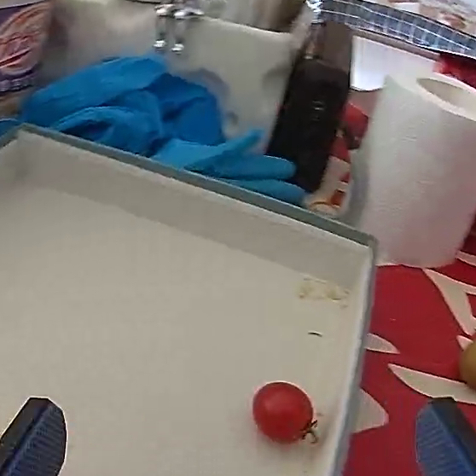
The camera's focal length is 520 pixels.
For the cherry tomato located at x=283, y=412 to reach the shallow grey-rimmed box located at x=360, y=333, which vertical direction in the image does it need to move? Up.
The gripper's maximum opening is 50 millimetres. Is the cherry tomato located at x=283, y=412 narrow enough to go between the fingers? (Y/N) Y.
To get the shallow grey-rimmed box located at x=360, y=333 to the horizontal middle of the wrist-camera image, which way does it need to be moved sideways? Left.
In the picture, would the shallow grey-rimmed box located at x=360, y=333 be moved right or left to get to the cherry tomato located at x=283, y=412? Left.
